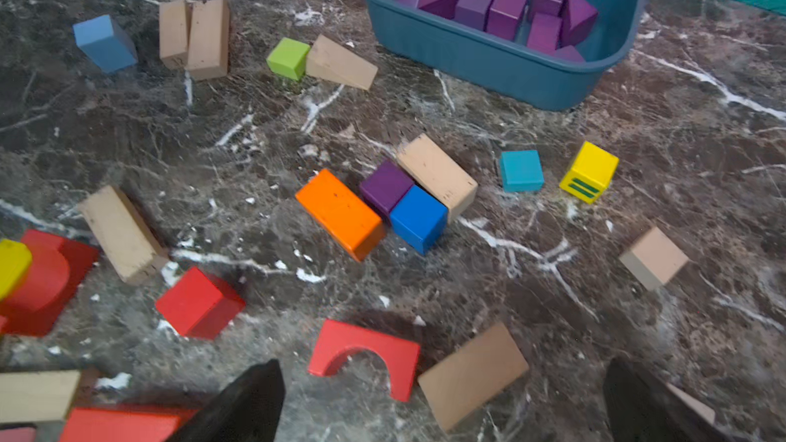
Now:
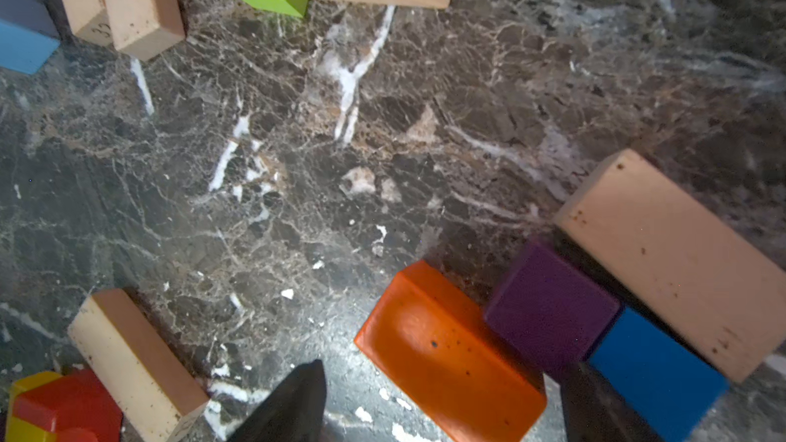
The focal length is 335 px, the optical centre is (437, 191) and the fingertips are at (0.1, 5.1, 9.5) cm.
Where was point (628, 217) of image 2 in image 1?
[421, 154]
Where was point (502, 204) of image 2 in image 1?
[378, 166]
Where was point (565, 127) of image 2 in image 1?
[409, 139]
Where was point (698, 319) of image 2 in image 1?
[439, 187]
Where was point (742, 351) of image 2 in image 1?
[453, 197]
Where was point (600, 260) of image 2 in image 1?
[409, 168]
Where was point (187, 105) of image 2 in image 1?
[215, 104]
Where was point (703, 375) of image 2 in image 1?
[440, 206]
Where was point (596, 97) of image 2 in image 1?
[423, 131]
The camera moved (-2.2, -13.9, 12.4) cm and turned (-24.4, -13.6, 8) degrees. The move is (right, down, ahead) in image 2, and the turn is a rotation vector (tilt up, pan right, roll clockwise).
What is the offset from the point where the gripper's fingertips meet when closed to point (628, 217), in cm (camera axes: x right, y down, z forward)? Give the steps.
Match in image 1: (421, 154)
Lens distortion: small
With the camera's turn undone = (421, 154) rotated by (24.4, 13.6, -8) degrees = (489, -13)
Shift in y = -13 − 217 = -230 px
Pixels from centre = -13 − 191 = -204 px
Depth = (focal length × move down − pixels from centre × move ahead) / shift = (335 × (-13.9) − (-204) × 12.4) / (-230) = (-4656.5 − (-2529.6)) / (-230) = -2126.9 / (-230) = 9.2 cm
Right of the camera = (x − centre x) × depth / focal length = (628 − 437) × 9.2 / 335 = 5.2 cm
Down from the camera = (y − centre y) × depth / focal length = (217 − 191) × 9.2 / 335 = 0.7 cm
Offset = (right, down, depth) − fingertips = (5.2, 0.7, 9.2) − (0.1, 5.1, 9.5) = (5.1, -4.4, -0.3) cm
If I closed now, would that point be between the fingertips? no
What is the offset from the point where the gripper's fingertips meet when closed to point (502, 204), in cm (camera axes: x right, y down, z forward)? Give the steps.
Match in image 1: (378, 166)
Lens distortion: small
With the camera's turn undone = (378, 166) rotated by (24.4, 13.6, -8) degrees = (443, 14)
Shift in y = 14 − 204 = -190 px
Pixels from centre = 14 − 191 = -177 px
Depth = (focal length × move down − pixels from centre × move ahead) / shift = (335 × (-13.9) − (-177) × 12.4) / (-190) = (-4656.5 − (-2194.8)) / (-190) = -2461.7 / (-190) = 13.0 cm
Right of the camera = (x − centre x) × depth / focal length = (502 − 437) × 13.0 / 335 = 2.5 cm
Down from the camera = (y − centre y) × depth / focal length = (204 − 191) × 13.0 / 335 = 0.5 cm
Offset = (right, down, depth) − fingertips = (2.5, 0.5, 13.0) − (0.1, 5.1, 9.5) = (2.4, -4.6, 3.5) cm
If I closed now, would that point be between the fingertips? no
